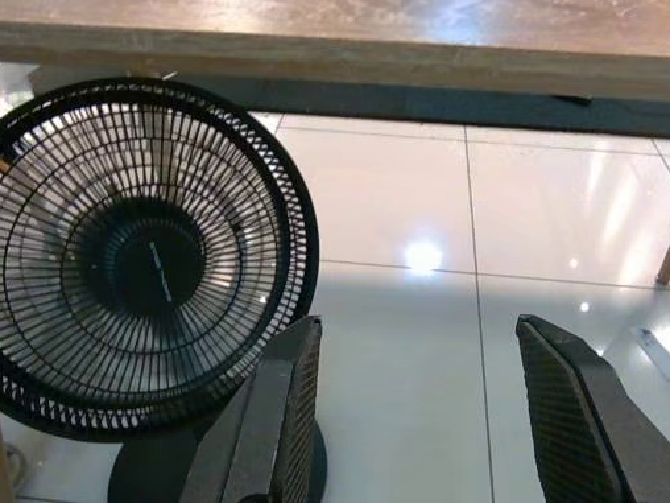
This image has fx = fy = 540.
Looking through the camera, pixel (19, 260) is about 45.6 centimeters away.
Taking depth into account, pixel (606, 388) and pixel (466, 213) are 116.9 centimeters apart.
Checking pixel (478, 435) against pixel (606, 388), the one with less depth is pixel (606, 388).
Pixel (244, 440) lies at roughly 7.5 centimeters from the camera.
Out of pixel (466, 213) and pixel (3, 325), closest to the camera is pixel (3, 325).
